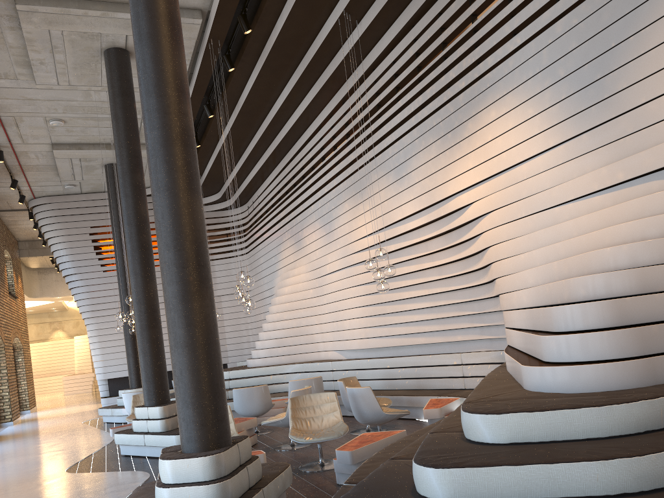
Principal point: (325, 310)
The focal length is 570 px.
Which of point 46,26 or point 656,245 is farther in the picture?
point 46,26

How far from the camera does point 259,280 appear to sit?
15.3m

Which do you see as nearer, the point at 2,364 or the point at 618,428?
the point at 618,428

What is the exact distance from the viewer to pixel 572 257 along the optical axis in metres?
4.43

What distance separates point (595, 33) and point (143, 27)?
3605mm

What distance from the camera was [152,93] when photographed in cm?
423

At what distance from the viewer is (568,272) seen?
4525 millimetres

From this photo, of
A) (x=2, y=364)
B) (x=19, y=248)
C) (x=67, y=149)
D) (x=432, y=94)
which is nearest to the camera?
(x=432, y=94)

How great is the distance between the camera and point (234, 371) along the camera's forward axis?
11695mm

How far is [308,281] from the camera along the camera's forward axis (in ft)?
37.9

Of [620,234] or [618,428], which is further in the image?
[620,234]

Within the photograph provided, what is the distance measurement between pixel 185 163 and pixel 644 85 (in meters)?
3.52

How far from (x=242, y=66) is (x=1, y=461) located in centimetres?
766

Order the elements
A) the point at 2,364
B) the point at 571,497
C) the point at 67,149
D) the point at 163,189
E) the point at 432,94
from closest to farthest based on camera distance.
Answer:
the point at 571,497 → the point at 163,189 → the point at 432,94 → the point at 67,149 → the point at 2,364

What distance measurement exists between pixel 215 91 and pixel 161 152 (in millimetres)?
6962

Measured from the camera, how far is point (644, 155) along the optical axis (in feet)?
14.2

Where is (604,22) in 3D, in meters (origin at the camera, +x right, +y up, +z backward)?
(2.25, 2.33, -4.61)

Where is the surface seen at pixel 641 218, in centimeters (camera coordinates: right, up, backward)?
(236, 69, -426)

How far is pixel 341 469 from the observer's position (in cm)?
536

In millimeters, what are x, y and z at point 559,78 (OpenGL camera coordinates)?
(2091, 2068, -5095)

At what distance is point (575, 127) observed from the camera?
16.4ft

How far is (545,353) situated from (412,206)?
4.29m

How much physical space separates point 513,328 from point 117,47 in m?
6.94
